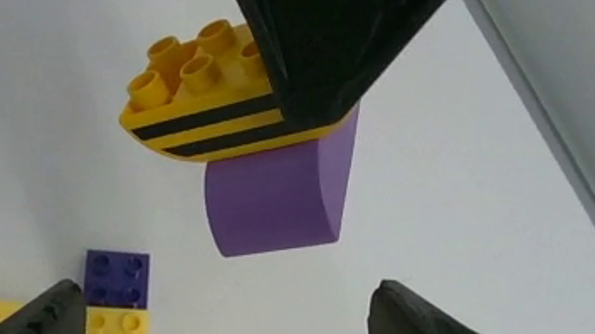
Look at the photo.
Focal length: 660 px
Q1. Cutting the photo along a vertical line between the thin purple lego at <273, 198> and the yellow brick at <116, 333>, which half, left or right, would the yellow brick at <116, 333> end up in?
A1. left

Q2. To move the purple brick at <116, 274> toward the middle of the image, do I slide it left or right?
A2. right

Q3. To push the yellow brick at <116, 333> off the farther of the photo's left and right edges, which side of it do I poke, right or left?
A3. left

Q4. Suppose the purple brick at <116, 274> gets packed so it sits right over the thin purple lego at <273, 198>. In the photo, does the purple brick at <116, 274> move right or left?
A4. right

